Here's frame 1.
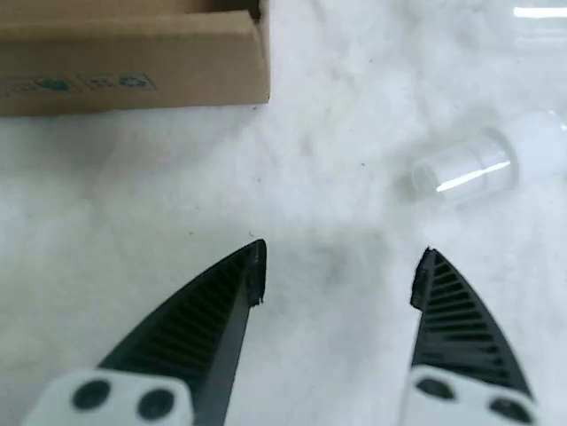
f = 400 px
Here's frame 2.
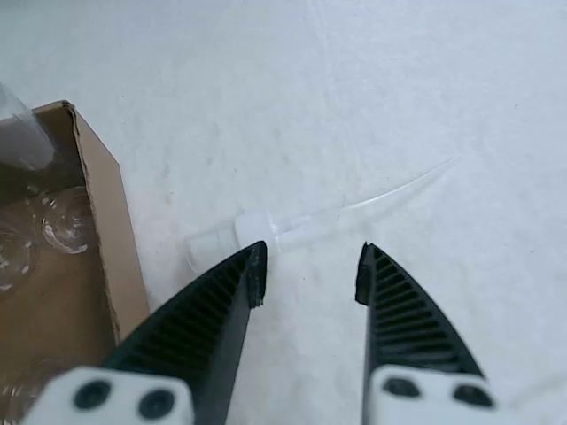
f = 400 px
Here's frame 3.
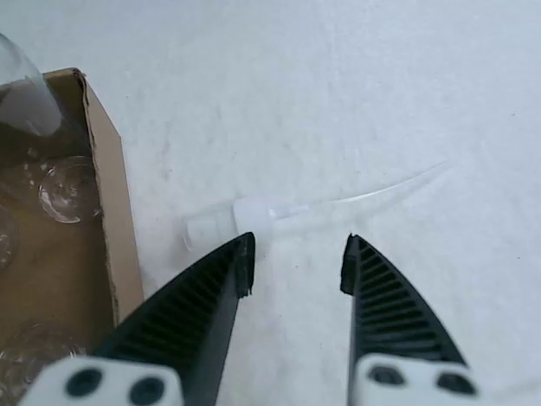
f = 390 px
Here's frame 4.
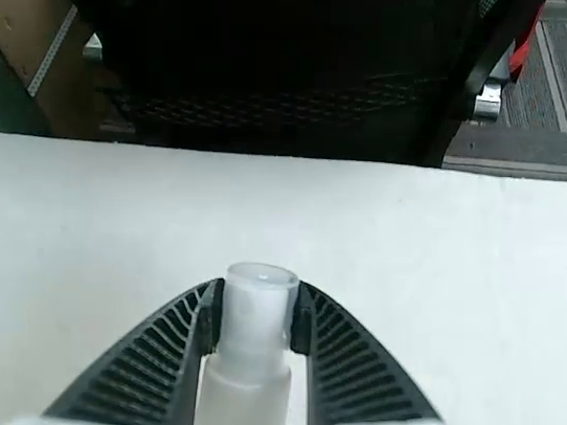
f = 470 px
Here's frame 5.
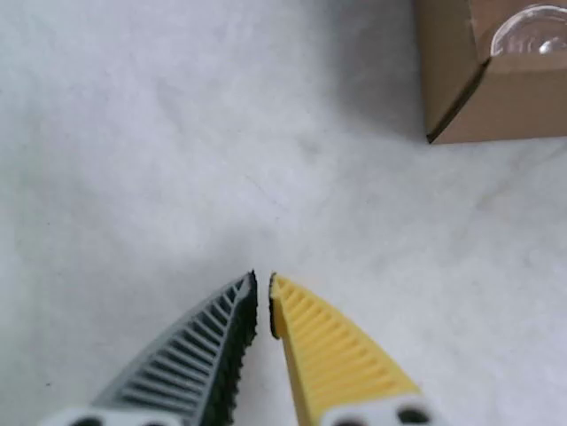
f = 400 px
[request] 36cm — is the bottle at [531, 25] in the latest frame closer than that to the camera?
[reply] yes
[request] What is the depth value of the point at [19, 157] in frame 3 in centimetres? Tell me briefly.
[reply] 20.0cm or so.
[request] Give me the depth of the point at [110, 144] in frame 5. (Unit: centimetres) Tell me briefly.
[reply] 19.2cm from the camera.
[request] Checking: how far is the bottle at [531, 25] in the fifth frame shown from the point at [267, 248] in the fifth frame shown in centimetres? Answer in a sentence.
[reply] It comes to 14.0cm.
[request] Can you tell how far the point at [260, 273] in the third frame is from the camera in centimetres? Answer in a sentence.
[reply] The camera is 19.7cm from the point at [260, 273] in the third frame.
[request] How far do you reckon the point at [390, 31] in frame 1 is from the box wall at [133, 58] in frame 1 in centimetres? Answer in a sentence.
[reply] It's about 10.5cm.
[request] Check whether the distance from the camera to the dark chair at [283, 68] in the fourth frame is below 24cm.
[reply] no
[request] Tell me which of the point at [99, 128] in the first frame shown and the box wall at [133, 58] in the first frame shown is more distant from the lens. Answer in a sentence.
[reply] The point at [99, 128] in the first frame shown, it's more distant.
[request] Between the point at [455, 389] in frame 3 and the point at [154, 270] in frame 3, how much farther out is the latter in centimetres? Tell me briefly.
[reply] Looks like 12.0cm.
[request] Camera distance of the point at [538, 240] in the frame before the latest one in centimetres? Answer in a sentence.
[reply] It's 32.9cm away.
